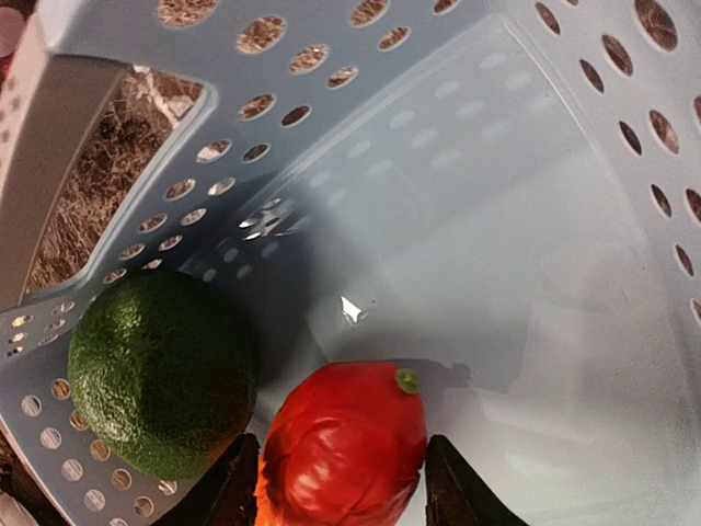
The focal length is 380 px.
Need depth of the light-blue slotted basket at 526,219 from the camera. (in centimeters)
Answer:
The range from the camera to the light-blue slotted basket at 526,219 is 8.9 centimeters.
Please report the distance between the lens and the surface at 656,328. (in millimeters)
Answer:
The surface at 656,328 lies at roughly 79 millimeters from the camera.
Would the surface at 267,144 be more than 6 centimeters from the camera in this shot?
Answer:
Yes
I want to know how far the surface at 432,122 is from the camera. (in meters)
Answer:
The camera sees the surface at 432,122 at a depth of 0.092 meters.
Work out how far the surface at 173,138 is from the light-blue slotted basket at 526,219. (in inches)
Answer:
The real-world distance between the surface at 173,138 and the light-blue slotted basket at 526,219 is approximately 3.4 inches.
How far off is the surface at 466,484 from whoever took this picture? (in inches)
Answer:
The surface at 466,484 lies at roughly 2.6 inches from the camera.
